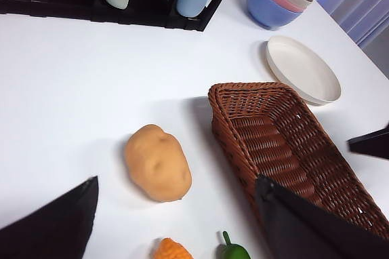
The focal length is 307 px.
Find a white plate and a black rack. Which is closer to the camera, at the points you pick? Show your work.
White plate: at (302, 70), depth: about 72.0 cm
Black rack: at (57, 1), depth: about 47.4 cm
Compare the depths: 47.4 < 72.0
Closer: black rack
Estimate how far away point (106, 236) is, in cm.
32.4
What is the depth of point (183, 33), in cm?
61.4
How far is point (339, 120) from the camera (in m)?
0.67
